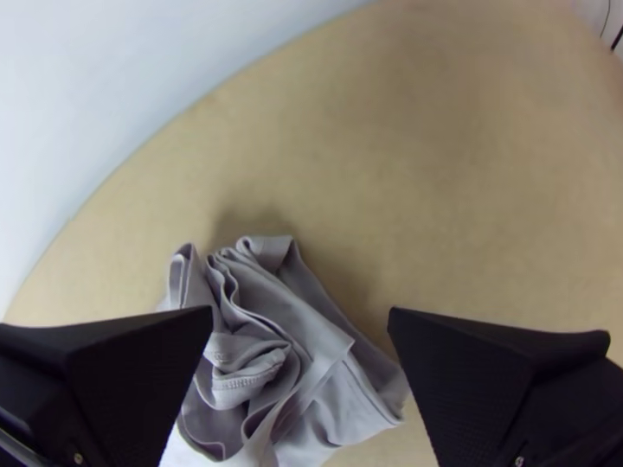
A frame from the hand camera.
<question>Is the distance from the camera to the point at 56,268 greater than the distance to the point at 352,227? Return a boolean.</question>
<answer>True</answer>
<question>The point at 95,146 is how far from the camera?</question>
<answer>The point at 95,146 sits about 28.7 centimeters away.</answer>
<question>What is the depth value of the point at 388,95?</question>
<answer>The depth is 26.8 centimeters.</answer>
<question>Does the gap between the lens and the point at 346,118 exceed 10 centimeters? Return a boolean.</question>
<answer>True</answer>
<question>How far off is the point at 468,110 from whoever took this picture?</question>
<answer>It's about 24.8 centimeters away.</answer>
